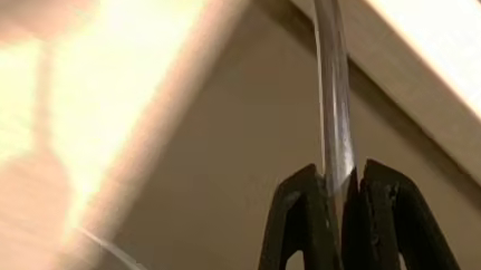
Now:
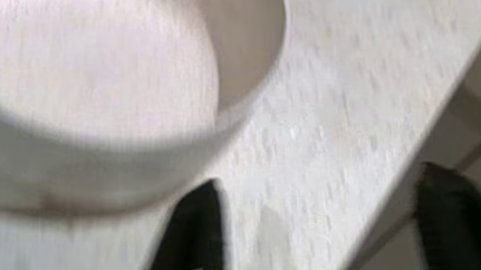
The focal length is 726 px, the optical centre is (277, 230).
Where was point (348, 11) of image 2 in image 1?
out of view
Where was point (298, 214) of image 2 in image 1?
[141, 65]
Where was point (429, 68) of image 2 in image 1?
out of view
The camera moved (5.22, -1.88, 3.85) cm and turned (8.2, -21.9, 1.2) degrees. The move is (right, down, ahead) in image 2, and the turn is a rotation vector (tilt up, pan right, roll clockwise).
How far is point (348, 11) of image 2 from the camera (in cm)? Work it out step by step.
Same point in image 1: out of view, so can't triangulate
Estimated depth ≈ 32.0 cm
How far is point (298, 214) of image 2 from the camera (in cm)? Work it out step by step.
Same point in image 1: (141, 65)
Lens distortion: small
Corrected for the turn = (141, 65) rotated by (-8.2, 21.9, -1.2) degrees = (420, 172)
Shift in x = 420 − 298 = 122 px
Pixels from centre = 420 − 277 = 143 px
Depth = (focal length × move right − pixels from centre × move ahead) ÷ shift = (726 × 5.22 − 143 × 3.85) ÷ 122 = (3789.72 − 550.55) ÷ 122 = 3239.17 ÷ 122 = 26.6 cm
